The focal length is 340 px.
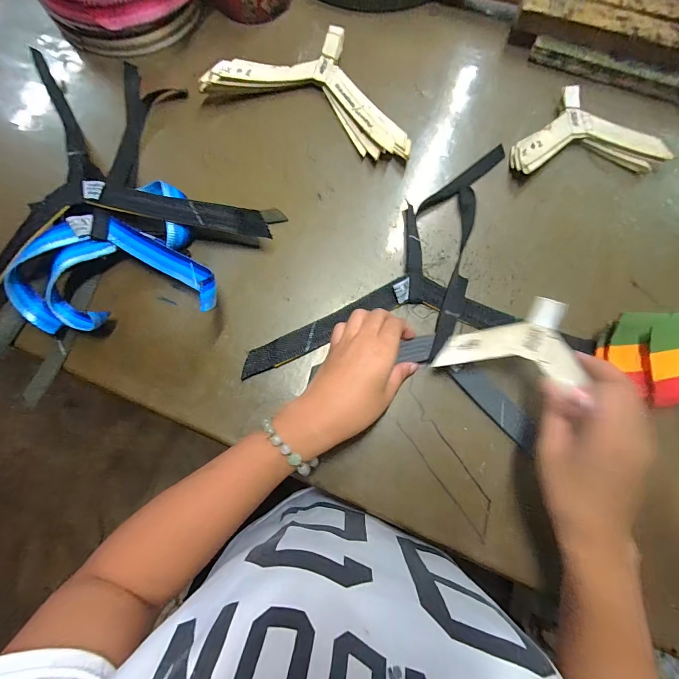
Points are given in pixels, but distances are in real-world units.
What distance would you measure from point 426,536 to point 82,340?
0.383 meters

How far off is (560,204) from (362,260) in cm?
24.5

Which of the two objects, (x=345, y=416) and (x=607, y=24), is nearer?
(x=345, y=416)

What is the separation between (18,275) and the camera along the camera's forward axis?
33.8cm

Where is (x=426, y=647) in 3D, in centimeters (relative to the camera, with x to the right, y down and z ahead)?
(4.7, 16.8, 18.8)

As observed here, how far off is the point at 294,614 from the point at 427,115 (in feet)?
1.647

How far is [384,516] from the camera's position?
31.7cm

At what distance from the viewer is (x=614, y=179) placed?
0.408 m

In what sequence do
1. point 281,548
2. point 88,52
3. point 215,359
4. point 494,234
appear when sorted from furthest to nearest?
point 88,52 → point 494,234 → point 215,359 → point 281,548

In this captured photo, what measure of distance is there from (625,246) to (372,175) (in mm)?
299

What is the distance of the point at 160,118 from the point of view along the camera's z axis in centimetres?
41.6

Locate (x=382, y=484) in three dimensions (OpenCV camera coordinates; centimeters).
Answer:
(4.1, 13.6, 32.4)

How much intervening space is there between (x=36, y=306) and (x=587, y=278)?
585 mm

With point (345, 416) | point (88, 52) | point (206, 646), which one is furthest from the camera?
point (88, 52)

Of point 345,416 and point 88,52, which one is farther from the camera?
point 88,52

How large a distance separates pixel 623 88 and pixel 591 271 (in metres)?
0.266

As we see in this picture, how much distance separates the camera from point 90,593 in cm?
23.4

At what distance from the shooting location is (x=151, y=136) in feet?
1.337

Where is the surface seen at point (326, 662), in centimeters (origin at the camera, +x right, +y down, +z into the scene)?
(-0.6, 15.3, 16.3)

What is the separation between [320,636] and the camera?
0.562ft

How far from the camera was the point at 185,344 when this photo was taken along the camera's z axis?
0.354m

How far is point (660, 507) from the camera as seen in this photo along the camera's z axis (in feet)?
1.109

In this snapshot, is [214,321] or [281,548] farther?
[214,321]
